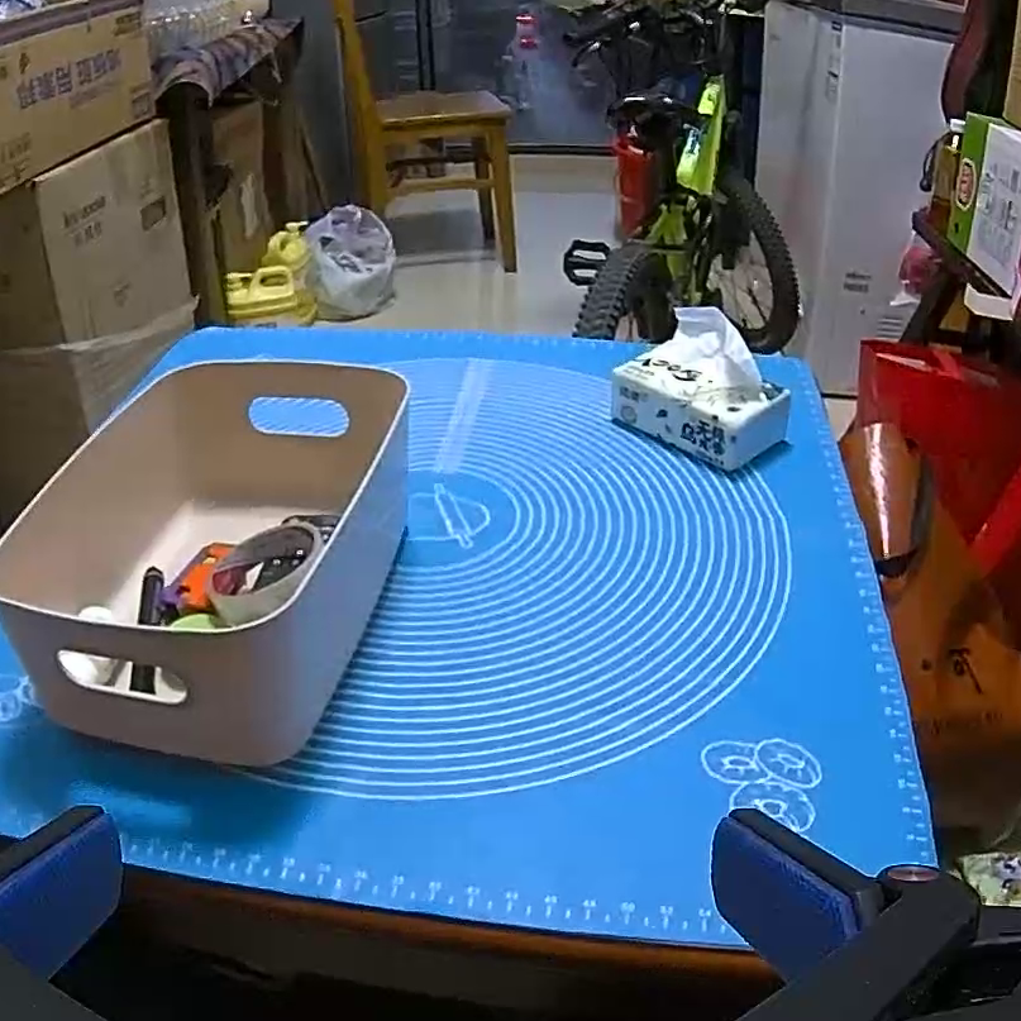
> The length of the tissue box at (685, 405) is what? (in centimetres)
15.5 centimeters.
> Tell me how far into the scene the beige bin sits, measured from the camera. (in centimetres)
72.0 centimeters.
